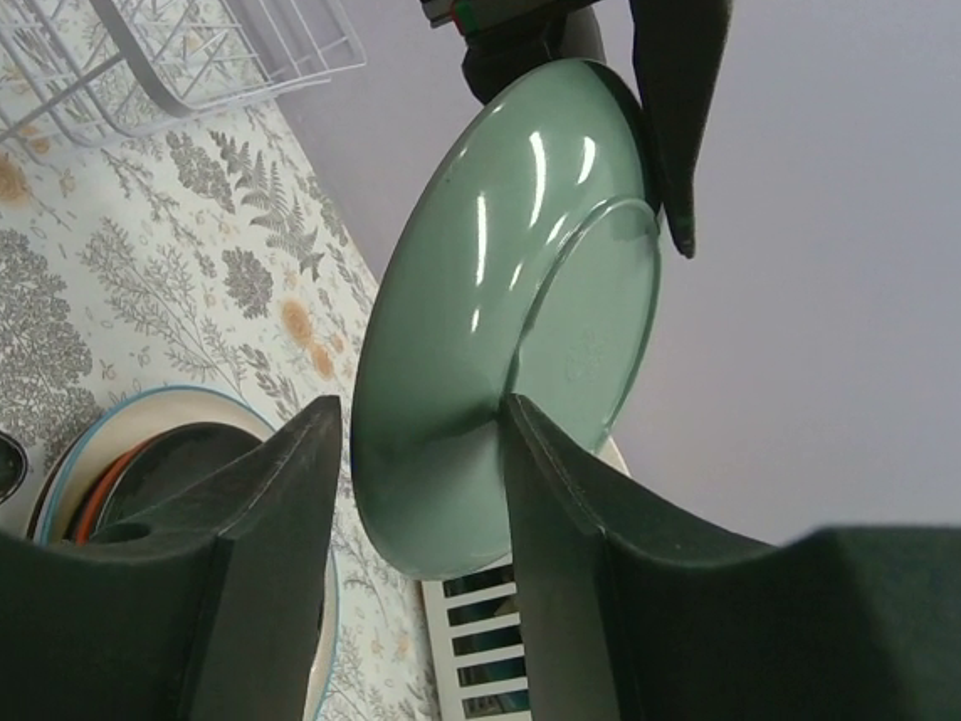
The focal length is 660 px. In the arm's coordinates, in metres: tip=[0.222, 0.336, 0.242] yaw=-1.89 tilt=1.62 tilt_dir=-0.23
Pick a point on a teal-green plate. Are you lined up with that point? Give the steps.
Teal-green plate: at (519, 288)
Going straight down, the gripper lands at: (419, 409)
Offset right in the picture ≈ -0.005 m (measured in the arm's xy plane; from this camera angle, the point appears right of the landing spot)
Offset up in the picture ≈ 0.019 m
Picture right, in the arm's axes = (cos(yaw), sin(yaw)) = (cos(-1.89), sin(-1.89)) = (-0.314, -0.949)
Picture up, in the arm's axes = (-sin(yaw), cos(yaw)) = (0.949, -0.314)
Move = offset right · picture right + offset up · picture up = -0.005 · (-0.314, -0.949) + 0.019 · (0.949, -0.314) = (0.020, -0.001) m
Target = tip + move = (0.222, 0.336) + (0.020, -0.001) = (0.242, 0.335) m
Length of the move = √(0.020² + (-0.001)²) = 0.02002 m
Lined up (within 0.02 m)? 0.02002 ≥ 0.02, so no
